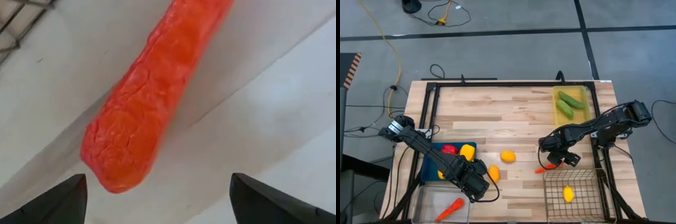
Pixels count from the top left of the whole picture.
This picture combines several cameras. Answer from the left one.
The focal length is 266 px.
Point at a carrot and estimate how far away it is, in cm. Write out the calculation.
Pixel: (151, 95)
Edge pixels: (128, 70), (182, 97)
Apparent span = √((182 - 128)² + (97 - 70)²) = 60 px
Actual span ≈ 2.7 cm
Distance = focal length · actual span / apparent span = 266 · 2.7 / 60 = 12.0 cm
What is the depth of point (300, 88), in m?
0.132
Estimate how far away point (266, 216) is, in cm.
8.1
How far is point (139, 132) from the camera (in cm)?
11.4
